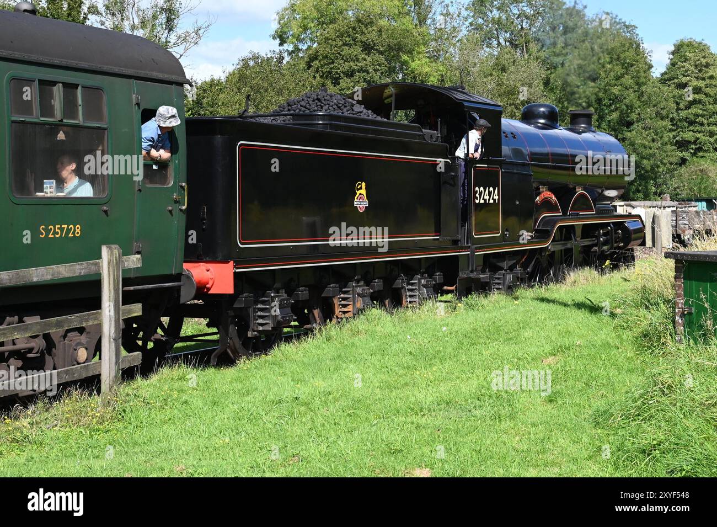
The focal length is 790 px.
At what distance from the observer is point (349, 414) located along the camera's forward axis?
6.60m

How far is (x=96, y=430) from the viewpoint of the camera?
6422 millimetres

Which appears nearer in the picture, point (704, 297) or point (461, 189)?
point (704, 297)

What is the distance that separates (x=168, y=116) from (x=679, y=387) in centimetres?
522

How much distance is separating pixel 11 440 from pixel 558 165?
12454 millimetres

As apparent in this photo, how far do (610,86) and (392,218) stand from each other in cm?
3072

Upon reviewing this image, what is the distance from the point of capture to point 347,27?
45.5 metres

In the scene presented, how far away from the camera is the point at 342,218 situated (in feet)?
34.4

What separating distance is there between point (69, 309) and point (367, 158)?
476 centimetres

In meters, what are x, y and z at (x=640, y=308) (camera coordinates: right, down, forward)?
(3.23, 0.51, 9.09)

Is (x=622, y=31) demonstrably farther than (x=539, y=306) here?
Yes

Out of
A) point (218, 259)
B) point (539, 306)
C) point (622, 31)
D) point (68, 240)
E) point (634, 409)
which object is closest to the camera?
point (634, 409)

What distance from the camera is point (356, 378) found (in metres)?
7.66

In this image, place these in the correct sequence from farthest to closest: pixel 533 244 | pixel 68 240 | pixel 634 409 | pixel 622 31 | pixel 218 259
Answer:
pixel 622 31, pixel 533 244, pixel 218 259, pixel 68 240, pixel 634 409

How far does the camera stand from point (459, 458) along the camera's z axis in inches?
213

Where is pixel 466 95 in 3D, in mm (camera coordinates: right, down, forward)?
(1826, -2849, 13445)

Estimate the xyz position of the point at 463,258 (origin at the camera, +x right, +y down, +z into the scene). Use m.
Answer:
(1.75, -0.08, 13.20)

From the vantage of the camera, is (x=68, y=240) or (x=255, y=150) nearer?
(x=68, y=240)

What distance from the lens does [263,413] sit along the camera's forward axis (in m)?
6.67

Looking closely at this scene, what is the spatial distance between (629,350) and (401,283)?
15.3ft

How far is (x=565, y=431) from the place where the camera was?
5.88m

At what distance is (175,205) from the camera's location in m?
8.13
